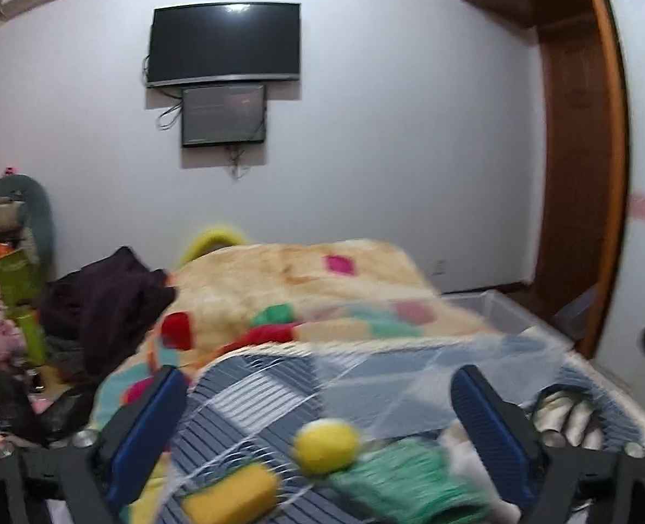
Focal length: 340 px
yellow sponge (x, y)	(231, 498)
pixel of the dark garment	(113, 300)
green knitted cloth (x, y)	(407, 489)
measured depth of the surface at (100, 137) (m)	1.3
